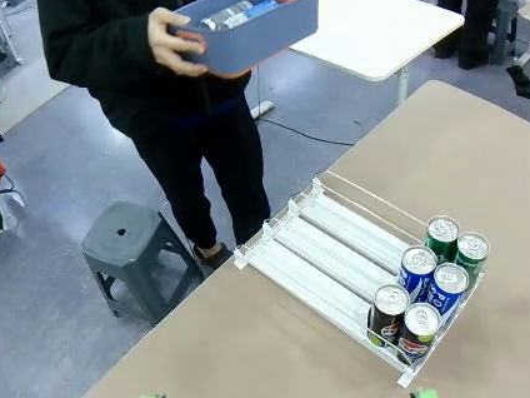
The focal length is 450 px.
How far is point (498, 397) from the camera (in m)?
0.645
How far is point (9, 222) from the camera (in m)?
2.153
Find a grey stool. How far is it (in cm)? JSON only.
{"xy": [126, 239], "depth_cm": 148.3}
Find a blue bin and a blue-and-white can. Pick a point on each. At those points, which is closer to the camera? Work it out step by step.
Blue bin: pixel (234, 50), depth ≈ 71.6 cm
Blue-and-white can: pixel (418, 264), depth ≈ 63.0 cm
Comparison: 63.0 < 71.6
Closer: blue-and-white can
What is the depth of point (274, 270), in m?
0.803
